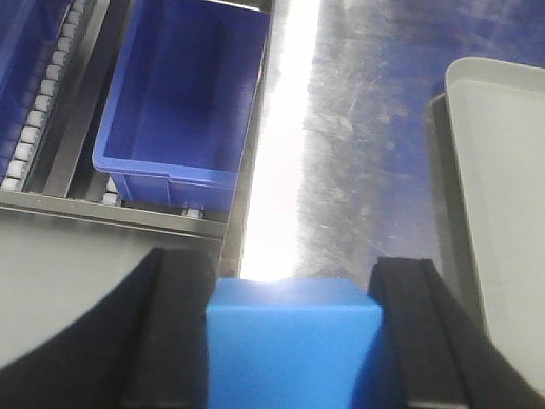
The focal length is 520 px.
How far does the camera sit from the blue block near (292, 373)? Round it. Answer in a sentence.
The depth of the blue block near (292, 373) is 0.10 m.
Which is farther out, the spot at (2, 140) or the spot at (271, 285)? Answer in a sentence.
Of the spot at (2, 140) and the spot at (271, 285), the more remote from the camera is the spot at (2, 140).
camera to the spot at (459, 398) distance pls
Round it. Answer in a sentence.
The estimated depth of the spot at (459, 398) from the camera is 0.08 m.
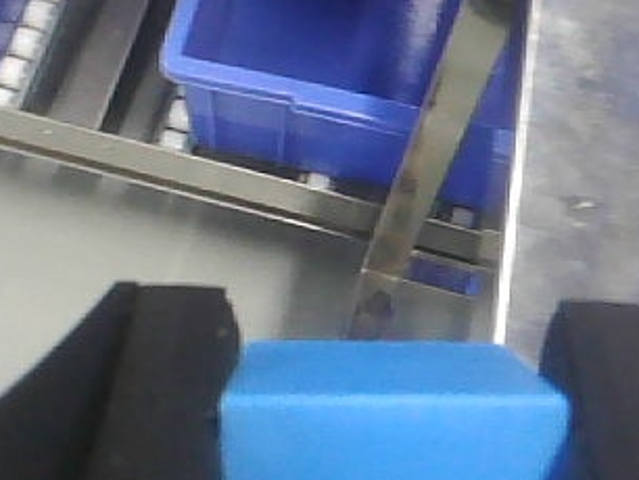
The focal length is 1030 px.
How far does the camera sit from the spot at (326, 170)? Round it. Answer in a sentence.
The depth of the spot at (326, 170) is 0.94 m.
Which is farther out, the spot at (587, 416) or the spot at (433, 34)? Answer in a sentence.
Of the spot at (587, 416) and the spot at (433, 34), the more remote from the camera is the spot at (433, 34).
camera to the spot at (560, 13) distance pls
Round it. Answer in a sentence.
The estimated depth of the spot at (560, 13) from the camera is 0.37 m.
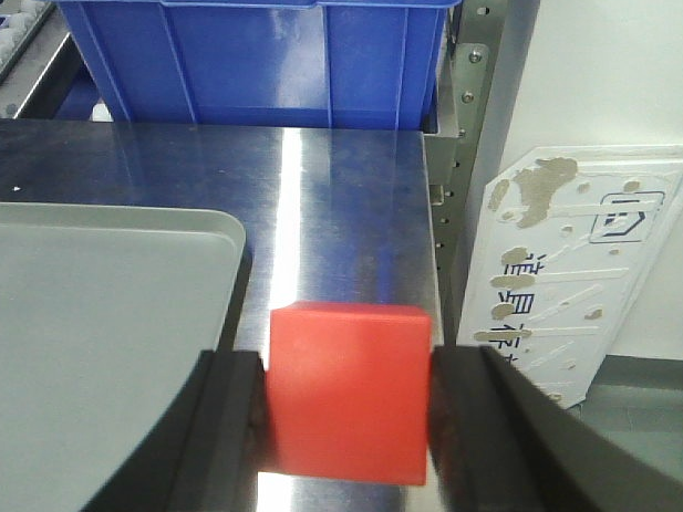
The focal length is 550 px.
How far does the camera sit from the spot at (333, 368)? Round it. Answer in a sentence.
The depth of the spot at (333, 368) is 0.11 m.
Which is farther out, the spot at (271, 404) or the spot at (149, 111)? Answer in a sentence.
Of the spot at (271, 404) and the spot at (149, 111), the more remote from the camera is the spot at (149, 111).
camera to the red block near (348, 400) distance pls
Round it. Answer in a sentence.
The estimated depth of the red block near (348, 400) from the camera is 0.11 m.
